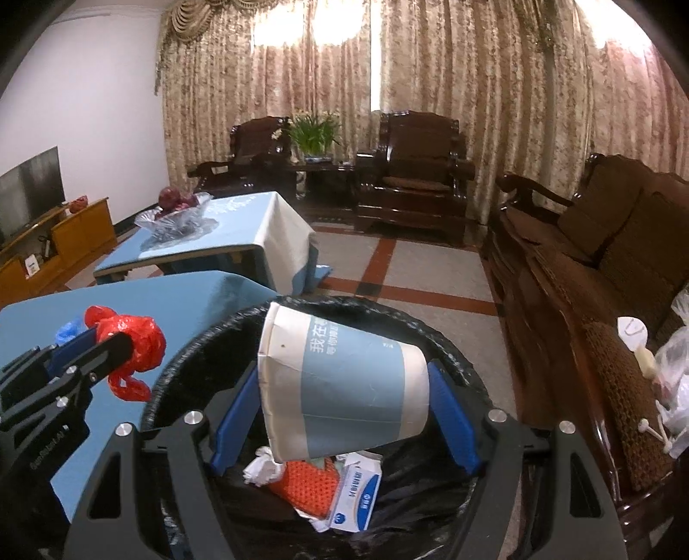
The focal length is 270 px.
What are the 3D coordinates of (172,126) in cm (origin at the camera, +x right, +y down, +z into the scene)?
(-239.7, -231.5, 254.1)

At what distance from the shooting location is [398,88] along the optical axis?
1842mm

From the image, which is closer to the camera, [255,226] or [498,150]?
[255,226]

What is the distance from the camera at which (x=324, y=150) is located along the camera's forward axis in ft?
6.26

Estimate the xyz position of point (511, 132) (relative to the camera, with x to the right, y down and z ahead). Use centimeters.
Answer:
(152.6, -146.6, 172.4)

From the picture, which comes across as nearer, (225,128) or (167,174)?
(225,128)

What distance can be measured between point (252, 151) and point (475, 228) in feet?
7.51

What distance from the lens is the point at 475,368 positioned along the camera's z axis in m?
0.86

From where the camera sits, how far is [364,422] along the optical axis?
0.341ft

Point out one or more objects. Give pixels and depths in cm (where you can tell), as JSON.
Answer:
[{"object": "orange net", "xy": [310, 478]}, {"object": "small carton", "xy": [358, 496], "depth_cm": 27.9}, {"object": "dark wooden sofa", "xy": [603, 267]}]

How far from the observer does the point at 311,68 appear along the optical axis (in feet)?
6.16

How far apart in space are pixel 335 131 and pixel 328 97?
578mm

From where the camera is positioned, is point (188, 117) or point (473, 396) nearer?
point (473, 396)

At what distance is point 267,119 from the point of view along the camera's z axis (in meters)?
2.19

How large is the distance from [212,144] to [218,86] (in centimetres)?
76.6

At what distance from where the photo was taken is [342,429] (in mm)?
104

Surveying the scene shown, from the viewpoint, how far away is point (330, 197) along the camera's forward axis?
2194mm

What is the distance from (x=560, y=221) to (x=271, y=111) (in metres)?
2.74
